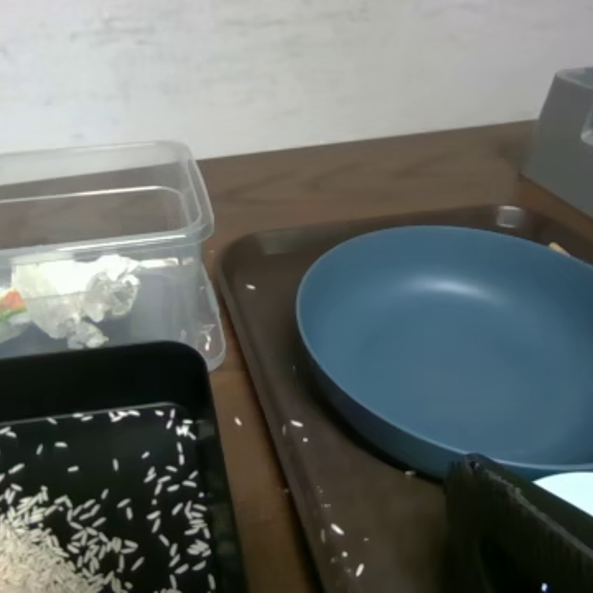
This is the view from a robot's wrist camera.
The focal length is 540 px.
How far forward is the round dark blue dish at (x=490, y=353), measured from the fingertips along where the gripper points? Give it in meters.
0.217 m
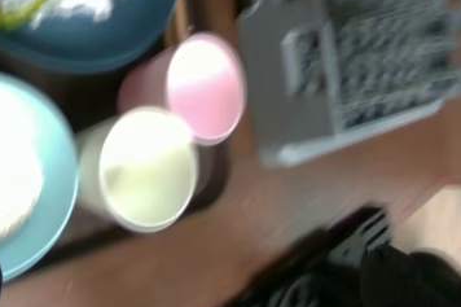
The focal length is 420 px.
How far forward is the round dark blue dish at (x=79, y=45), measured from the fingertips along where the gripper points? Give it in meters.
0.244 m
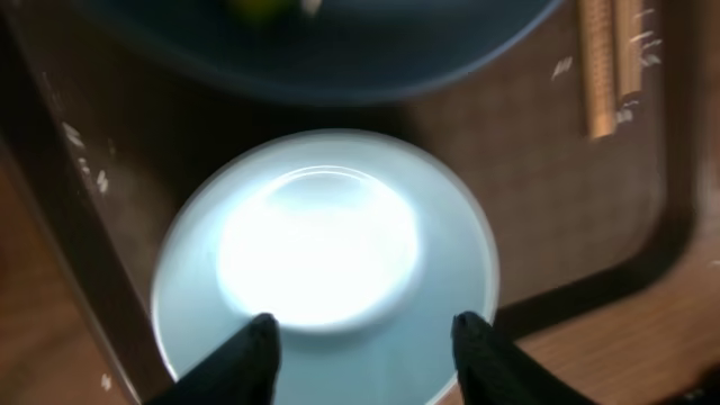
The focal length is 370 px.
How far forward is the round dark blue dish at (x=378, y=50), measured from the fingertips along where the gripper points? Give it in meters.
0.087 m
